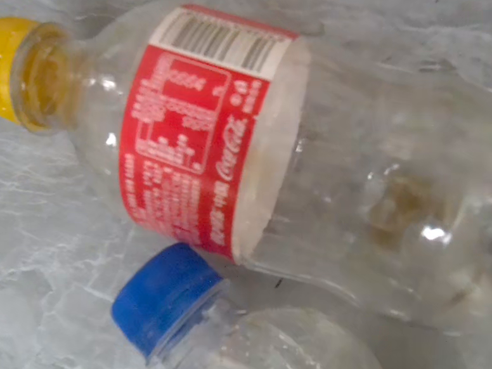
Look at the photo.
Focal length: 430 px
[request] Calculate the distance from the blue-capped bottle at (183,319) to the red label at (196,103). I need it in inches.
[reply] 2.1
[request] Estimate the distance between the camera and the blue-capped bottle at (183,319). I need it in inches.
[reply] 4.5
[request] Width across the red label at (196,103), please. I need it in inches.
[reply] 1.2
